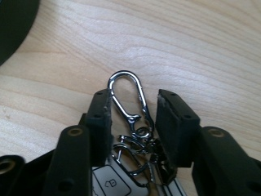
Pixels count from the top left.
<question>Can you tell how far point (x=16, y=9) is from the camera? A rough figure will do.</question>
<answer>The distance from the camera to point (x=16, y=9) is 4 in.</answer>
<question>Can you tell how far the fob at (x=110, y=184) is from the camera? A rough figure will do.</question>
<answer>The distance from the camera to the fob at (x=110, y=184) is 3 in.</answer>
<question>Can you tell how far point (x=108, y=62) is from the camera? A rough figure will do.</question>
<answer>The distance from the camera to point (x=108, y=62) is 5 in.</answer>
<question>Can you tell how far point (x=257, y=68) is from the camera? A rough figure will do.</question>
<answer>The distance from the camera to point (x=257, y=68) is 5 in.</answer>
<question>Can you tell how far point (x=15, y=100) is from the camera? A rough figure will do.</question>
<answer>The distance from the camera to point (x=15, y=100) is 4 in.</answer>
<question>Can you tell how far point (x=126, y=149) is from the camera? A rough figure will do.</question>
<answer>The distance from the camera to point (x=126, y=149) is 4 in.</answer>
